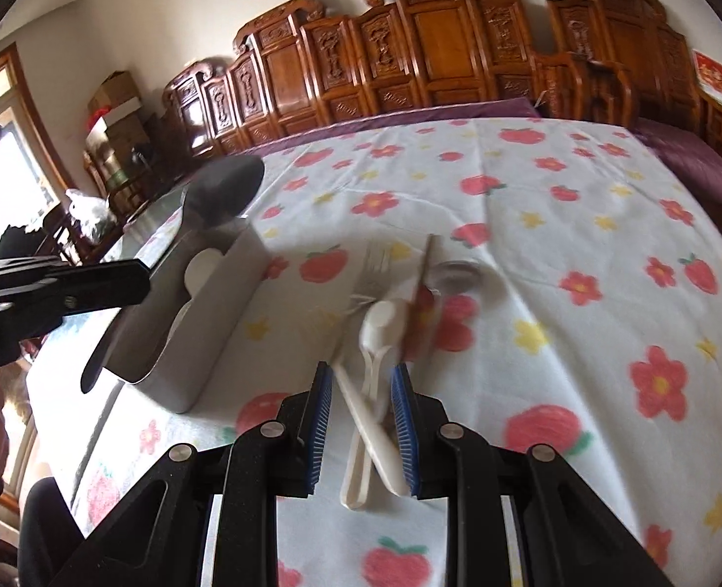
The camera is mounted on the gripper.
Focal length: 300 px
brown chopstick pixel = (424, 271)
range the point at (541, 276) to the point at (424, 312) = 9.9 centimeters.
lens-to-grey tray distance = 22.8 centimeters.
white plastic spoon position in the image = (377, 326)
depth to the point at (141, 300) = 10.9 centimeters.
